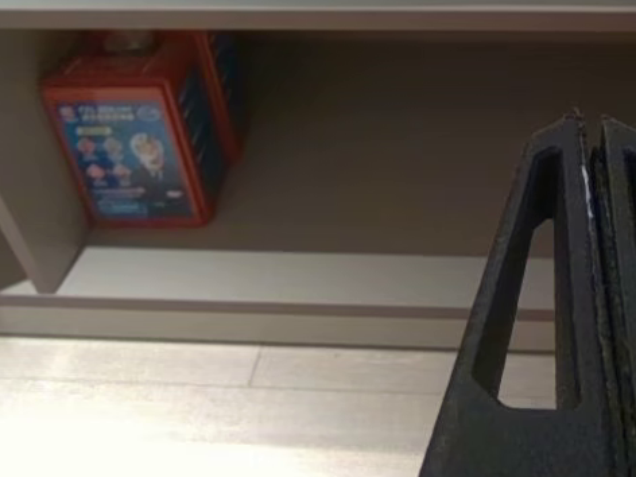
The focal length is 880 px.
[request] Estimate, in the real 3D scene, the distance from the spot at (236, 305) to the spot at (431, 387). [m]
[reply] About 0.224 metres
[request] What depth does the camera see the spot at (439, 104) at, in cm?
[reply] About 113.4 centimetres
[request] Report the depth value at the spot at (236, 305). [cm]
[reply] About 97.3 centimetres
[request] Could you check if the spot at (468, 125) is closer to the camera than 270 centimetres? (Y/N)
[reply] Y
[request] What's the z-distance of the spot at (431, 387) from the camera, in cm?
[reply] About 92.2 centimetres
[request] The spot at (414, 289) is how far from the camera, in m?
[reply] About 0.935 metres
